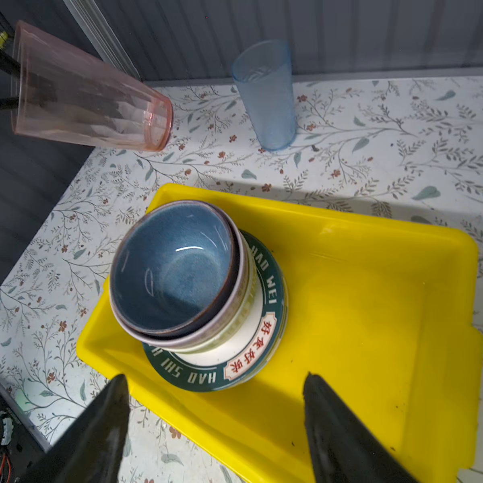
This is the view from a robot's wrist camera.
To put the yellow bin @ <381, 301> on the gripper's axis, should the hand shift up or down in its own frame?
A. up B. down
B.
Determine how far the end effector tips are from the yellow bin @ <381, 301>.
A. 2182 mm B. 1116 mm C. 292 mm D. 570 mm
C.
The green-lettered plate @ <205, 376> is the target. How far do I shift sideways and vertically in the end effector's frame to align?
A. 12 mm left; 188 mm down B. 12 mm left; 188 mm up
A.
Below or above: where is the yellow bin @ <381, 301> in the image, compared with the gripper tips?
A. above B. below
A.
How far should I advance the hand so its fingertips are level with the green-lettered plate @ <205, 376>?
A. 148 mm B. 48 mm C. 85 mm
A.
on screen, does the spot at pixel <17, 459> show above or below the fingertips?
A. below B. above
A.
